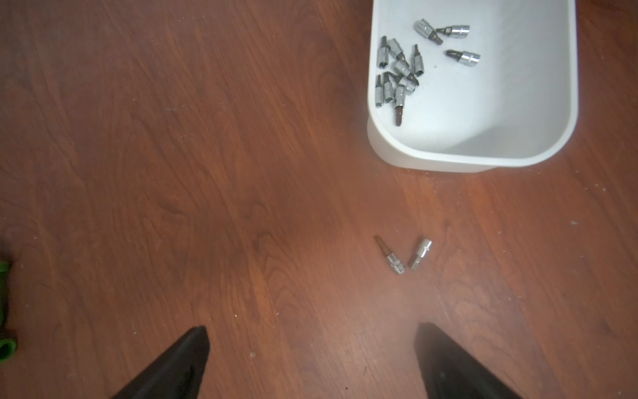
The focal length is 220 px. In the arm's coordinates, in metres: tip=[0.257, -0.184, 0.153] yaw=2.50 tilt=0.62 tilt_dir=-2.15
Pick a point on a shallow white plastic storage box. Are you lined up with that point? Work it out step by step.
Shallow white plastic storage box: pixel (490, 115)
Where the gripper would land if lowered straight down: (321, 276)
Error right in the picture ≈ 0.188 m
Error up in the picture ≈ 0.163 m
Picture right, in the arm's axes = (cos(yaw), sin(yaw)) = (cos(2.50), sin(2.50)) = (-0.801, 0.598)
Picture up, in the arm's axes = (-sin(yaw), cos(yaw)) = (-0.598, -0.801)
Move = error right × picture right + error up × picture up = 0.188 × (-0.801, 0.598) + 0.163 × (-0.598, -0.801) = (-0.248, -0.018) m
Target = tip + move = (0.257, -0.184) + (-0.248, -0.018) = (0.009, -0.202) m
Distance to move = √((-0.248)² + (-0.018)²) = 0.249 m
Lined up (within 0.02 m)? 0.249 ≥ 0.02, so no
